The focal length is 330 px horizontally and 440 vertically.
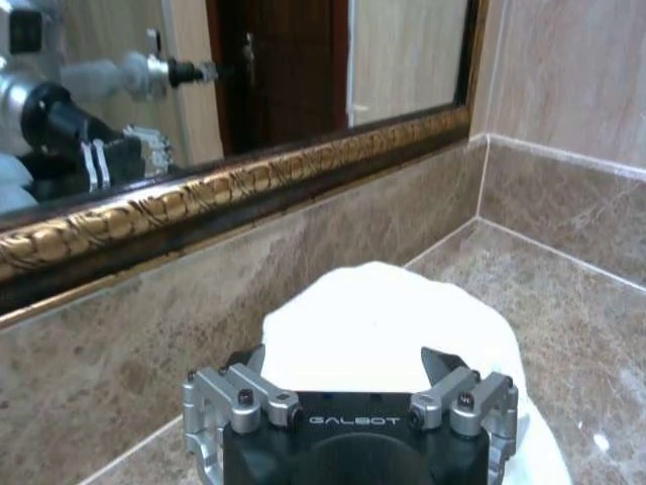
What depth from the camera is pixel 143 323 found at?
0.27 m

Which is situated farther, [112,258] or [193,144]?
[193,144]

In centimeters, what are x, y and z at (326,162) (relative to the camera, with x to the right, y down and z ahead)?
(0.0, -6.5, 34.8)

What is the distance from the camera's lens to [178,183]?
10.15 inches

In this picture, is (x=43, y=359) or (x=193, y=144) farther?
(x=193, y=144)

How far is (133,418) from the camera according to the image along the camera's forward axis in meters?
0.29

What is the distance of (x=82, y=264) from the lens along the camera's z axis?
230 mm

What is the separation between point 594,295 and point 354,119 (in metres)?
0.56

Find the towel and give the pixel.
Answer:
(389, 313)

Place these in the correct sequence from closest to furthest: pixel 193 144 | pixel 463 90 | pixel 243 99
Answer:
pixel 463 90 → pixel 243 99 → pixel 193 144

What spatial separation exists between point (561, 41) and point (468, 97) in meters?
0.16

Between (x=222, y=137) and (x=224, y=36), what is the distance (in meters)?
0.29

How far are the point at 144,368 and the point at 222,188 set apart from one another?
5.28 inches

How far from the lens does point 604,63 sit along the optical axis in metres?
0.47

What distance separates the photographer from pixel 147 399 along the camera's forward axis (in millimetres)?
290

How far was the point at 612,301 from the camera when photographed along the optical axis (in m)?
0.46

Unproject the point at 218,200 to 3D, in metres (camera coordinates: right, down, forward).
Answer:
(-0.092, -0.028, 0.279)

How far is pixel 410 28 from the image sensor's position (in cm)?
68.4
